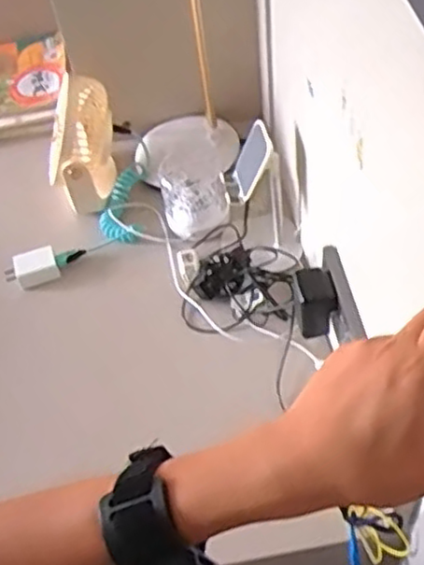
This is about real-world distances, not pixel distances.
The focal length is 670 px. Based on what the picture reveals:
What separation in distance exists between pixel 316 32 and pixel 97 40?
28.6 cm

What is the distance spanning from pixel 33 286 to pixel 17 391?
13.4cm

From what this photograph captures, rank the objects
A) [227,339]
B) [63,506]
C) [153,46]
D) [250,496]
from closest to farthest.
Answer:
[250,496] < [63,506] < [227,339] < [153,46]

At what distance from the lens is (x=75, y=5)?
2.587 ft

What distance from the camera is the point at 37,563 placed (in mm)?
349

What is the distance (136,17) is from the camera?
83.8 cm

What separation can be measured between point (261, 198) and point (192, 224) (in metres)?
0.098

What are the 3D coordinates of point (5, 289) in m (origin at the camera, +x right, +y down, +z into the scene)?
(-0.268, 0.008, 0.891)

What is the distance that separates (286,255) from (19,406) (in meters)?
0.385

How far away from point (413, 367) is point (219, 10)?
0.658 m

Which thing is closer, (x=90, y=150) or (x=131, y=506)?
(x=131, y=506)

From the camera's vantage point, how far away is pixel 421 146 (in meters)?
0.849

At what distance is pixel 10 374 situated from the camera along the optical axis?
87.6cm

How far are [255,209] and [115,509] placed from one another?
608mm

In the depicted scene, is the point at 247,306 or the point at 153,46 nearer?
the point at 247,306

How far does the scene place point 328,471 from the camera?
310 mm

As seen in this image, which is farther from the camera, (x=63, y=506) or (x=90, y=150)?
(x=90, y=150)

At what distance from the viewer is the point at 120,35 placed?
0.863 meters

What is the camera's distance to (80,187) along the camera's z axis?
887 millimetres

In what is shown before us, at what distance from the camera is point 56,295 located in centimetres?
87.7

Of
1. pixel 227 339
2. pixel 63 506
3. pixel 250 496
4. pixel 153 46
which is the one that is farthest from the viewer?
pixel 153 46

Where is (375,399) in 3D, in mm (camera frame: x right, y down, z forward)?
(77, 54, 313)

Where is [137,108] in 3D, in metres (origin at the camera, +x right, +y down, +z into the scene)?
(-0.110, -0.260, 1.003)
